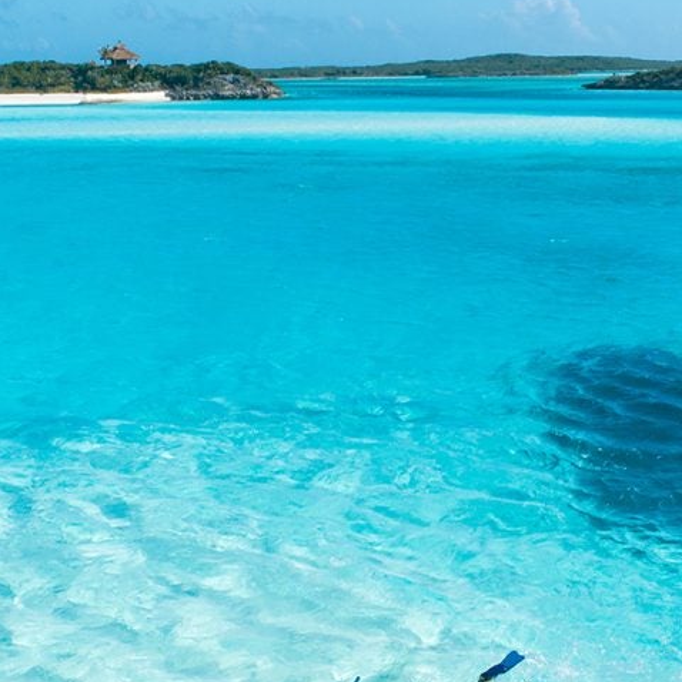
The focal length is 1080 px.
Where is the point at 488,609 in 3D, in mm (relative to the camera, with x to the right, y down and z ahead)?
(1379, 2512, 9867)

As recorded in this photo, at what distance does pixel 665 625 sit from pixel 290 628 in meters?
3.41

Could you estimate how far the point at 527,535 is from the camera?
1146 cm

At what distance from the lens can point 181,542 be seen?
11475 mm

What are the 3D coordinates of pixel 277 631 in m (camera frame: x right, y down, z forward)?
(-0.57, 2.63, 9.61)

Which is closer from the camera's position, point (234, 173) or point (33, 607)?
point (33, 607)

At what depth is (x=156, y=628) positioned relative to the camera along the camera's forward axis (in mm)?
9706

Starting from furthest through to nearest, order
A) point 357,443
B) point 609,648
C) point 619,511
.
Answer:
point 357,443 > point 619,511 > point 609,648

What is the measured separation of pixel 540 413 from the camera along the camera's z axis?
51.1ft

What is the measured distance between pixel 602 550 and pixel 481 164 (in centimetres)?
4578

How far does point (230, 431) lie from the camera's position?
50.1 ft

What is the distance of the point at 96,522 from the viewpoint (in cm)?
1202

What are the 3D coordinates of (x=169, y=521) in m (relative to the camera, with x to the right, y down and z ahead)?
(-1.92, 2.03, 12.05)

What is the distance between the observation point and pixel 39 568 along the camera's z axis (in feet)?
35.9

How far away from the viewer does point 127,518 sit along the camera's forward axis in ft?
39.8

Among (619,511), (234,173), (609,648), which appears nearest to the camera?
(609,648)

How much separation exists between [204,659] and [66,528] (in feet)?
10.9

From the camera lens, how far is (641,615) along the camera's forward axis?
9.69 metres

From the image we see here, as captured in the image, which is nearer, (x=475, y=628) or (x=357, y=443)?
(x=475, y=628)

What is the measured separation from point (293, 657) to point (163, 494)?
4.20m

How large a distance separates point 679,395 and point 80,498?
29.3ft

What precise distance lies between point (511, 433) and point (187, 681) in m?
7.12

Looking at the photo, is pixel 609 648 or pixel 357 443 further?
pixel 357 443
